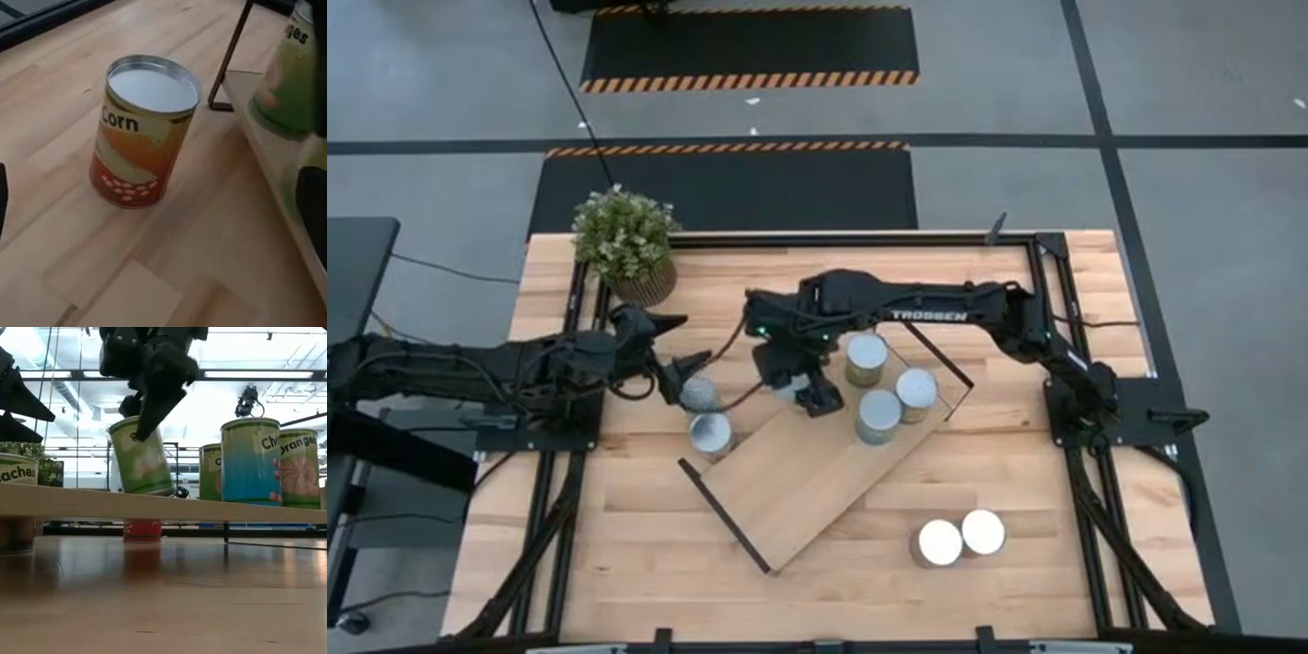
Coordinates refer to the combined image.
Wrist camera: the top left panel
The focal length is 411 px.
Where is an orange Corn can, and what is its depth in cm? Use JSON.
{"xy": [144, 130], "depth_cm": 27.1}
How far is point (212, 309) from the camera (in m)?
0.271
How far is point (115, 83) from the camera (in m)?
0.278
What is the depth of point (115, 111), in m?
0.275
